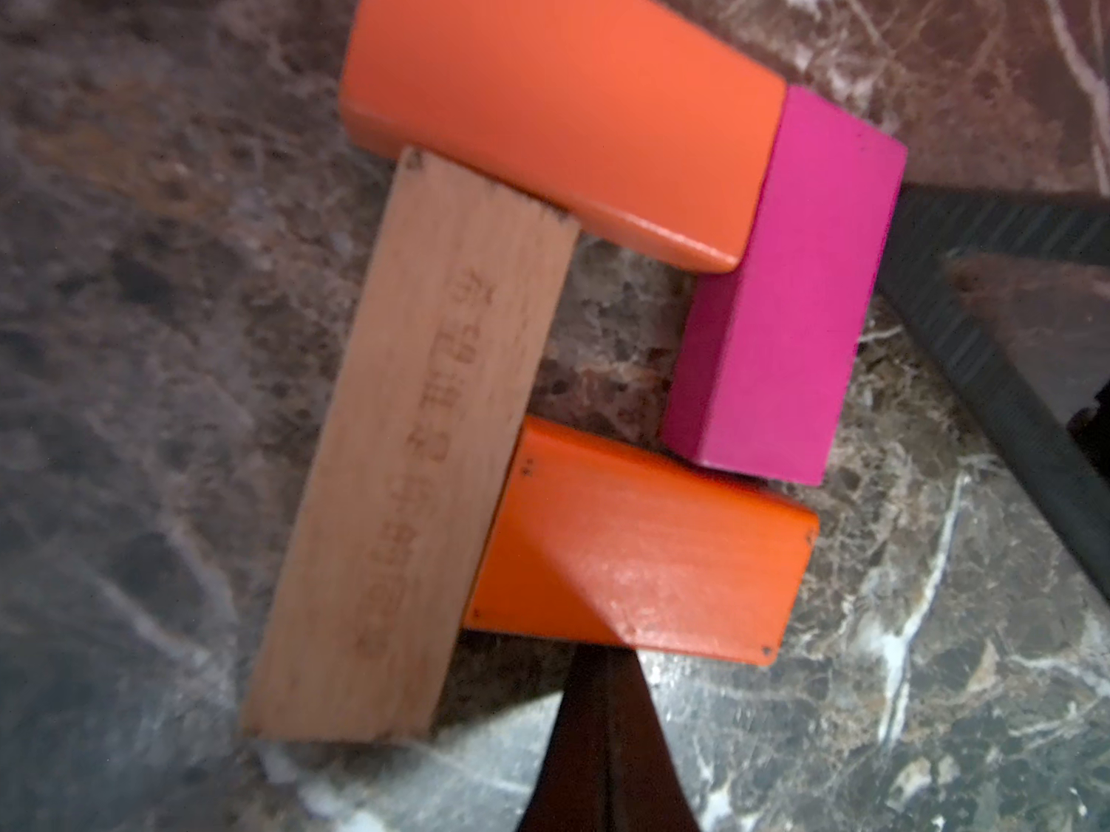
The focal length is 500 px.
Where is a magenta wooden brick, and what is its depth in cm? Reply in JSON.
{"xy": [775, 316], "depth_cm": 8.4}
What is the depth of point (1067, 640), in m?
0.159
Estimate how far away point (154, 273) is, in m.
0.066
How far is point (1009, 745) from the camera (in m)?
0.155
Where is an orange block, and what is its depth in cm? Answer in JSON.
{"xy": [514, 63], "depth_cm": 6.5}
